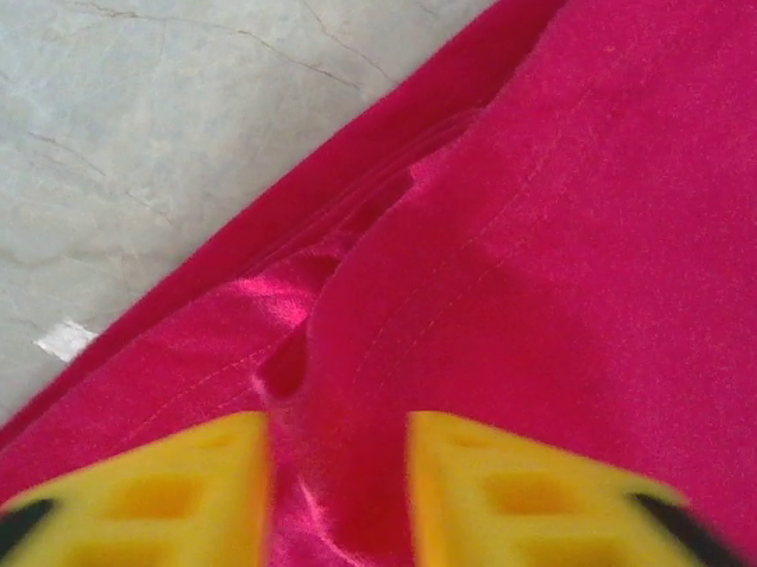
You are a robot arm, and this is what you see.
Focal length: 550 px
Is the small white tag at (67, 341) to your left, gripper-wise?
yep

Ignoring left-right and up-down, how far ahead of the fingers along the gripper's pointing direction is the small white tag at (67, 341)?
about 3.0 centimetres

